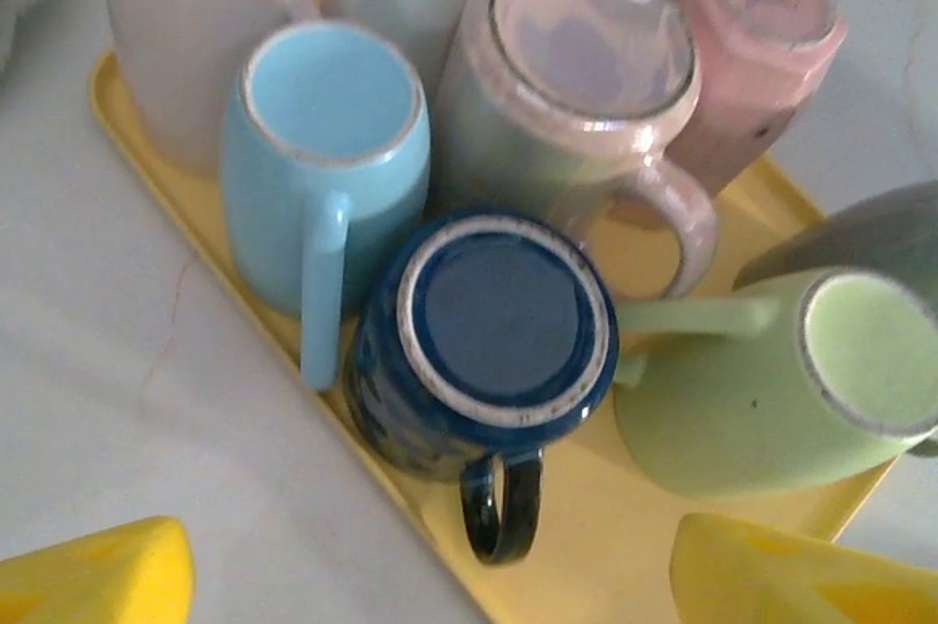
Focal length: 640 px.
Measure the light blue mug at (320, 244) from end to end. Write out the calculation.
Physical size ≈ 12.6 cm
Edge pixels: (312, 387), (333, 22)
Apparent size = sqrt((333 - 312)^2 + (387 - 22)^2) = 366 px
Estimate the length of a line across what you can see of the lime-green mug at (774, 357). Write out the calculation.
Physical size ≈ 7.2 cm
Edge pixels: (761, 282), (798, 487)
Apparent size = sqrt((798 - 761)^2 + (487 - 282)^2) = 208 px
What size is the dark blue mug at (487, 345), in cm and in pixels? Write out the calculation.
Physical size ≈ 10.5 cm
Edge pixels: (423, 476), (545, 227)
Apparent size = sqrt((545 - 423)^2 + (476 - 227)^2) = 277 px
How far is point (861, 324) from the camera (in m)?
0.205
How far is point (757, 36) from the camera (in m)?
0.228
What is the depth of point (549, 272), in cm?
21.1
